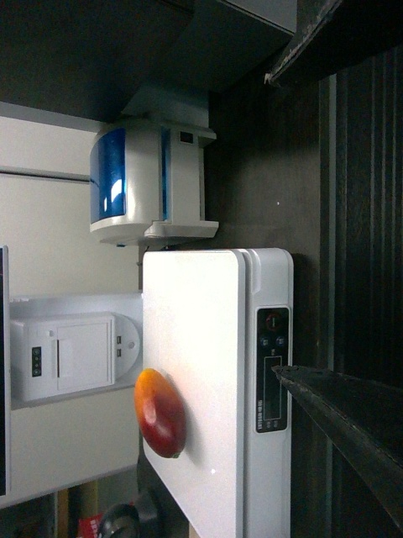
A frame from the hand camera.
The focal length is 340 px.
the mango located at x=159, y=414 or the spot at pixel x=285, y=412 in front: spot at pixel x=285, y=412
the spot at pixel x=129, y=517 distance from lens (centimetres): 74.0
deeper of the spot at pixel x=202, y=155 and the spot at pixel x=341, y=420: spot at pixel x=202, y=155
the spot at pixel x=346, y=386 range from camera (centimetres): 8.7
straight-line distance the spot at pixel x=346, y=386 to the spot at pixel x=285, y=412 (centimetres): 30.3
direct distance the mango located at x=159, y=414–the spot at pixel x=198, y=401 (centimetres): 5.1
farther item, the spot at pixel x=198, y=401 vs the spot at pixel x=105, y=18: spot at pixel x=198, y=401
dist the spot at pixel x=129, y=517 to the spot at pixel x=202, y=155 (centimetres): 76.9
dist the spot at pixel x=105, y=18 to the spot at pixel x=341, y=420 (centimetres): 33.5
